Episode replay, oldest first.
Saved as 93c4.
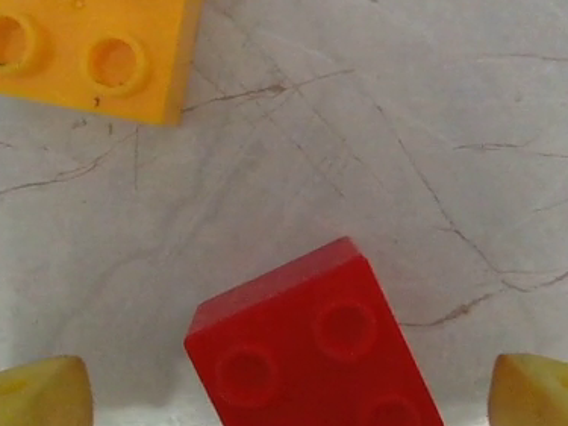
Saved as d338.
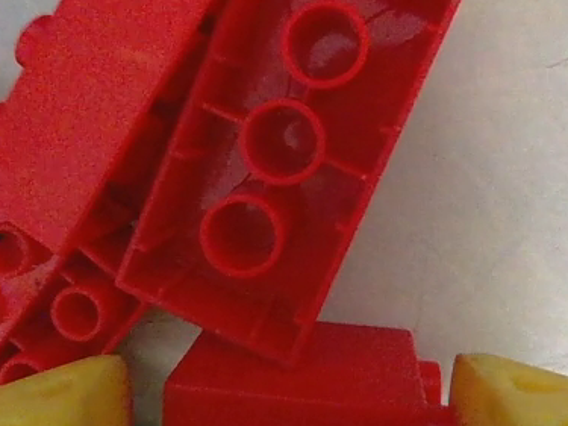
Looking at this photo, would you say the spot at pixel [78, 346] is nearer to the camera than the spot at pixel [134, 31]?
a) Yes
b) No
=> b
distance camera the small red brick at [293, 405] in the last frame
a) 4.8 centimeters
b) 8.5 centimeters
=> b
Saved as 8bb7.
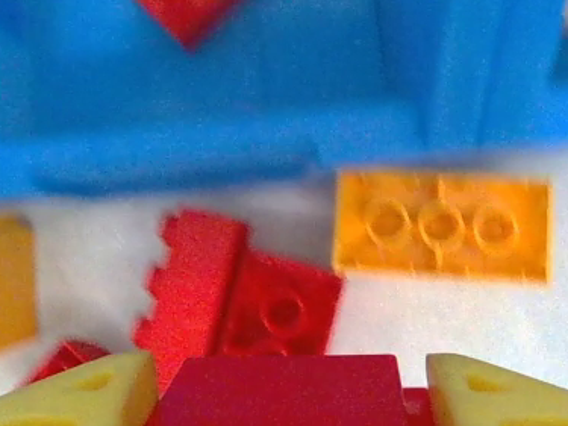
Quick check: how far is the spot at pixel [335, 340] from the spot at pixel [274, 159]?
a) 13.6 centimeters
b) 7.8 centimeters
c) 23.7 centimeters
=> b
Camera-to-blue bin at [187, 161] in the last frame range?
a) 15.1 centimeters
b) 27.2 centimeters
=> a
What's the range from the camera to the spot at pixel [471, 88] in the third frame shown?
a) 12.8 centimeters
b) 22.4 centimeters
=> a
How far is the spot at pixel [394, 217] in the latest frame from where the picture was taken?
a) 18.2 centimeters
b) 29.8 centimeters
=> a
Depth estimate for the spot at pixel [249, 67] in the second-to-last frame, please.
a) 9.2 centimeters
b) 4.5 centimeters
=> a
